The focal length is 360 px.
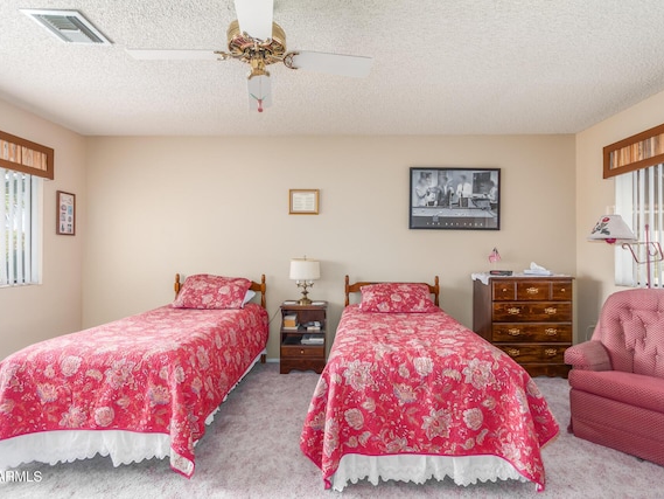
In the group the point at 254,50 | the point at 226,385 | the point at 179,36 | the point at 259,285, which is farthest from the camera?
the point at 259,285

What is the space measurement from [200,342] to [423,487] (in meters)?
1.66

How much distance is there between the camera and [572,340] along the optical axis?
148 inches

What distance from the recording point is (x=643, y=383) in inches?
88.8

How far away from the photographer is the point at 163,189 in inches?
172

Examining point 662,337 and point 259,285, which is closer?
point 662,337

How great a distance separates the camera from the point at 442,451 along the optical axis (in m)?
2.01

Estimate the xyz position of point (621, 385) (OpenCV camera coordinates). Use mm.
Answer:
(1836, 860, 2296)

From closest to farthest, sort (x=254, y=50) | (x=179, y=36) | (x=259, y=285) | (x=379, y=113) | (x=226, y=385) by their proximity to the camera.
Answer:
(x=254, y=50), (x=179, y=36), (x=226, y=385), (x=379, y=113), (x=259, y=285)

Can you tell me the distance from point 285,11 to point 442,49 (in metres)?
1.08

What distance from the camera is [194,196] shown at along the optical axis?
4358mm

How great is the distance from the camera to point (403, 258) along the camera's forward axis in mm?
4276

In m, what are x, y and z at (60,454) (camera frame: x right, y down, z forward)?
(-1.60, 1.20, 2.13)

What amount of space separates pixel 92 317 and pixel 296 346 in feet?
8.46

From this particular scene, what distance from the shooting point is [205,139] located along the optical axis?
172 inches

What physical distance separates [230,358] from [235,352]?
0.14 m

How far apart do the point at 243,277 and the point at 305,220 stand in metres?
1.00

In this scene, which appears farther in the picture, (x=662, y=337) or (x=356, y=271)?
(x=356, y=271)

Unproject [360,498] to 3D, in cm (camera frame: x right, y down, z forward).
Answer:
(15, 134, 195)

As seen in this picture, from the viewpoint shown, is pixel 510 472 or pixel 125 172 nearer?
pixel 510 472

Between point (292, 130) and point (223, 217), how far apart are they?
1314mm

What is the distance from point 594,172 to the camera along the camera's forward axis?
12.9ft

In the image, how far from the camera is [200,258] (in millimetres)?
4350
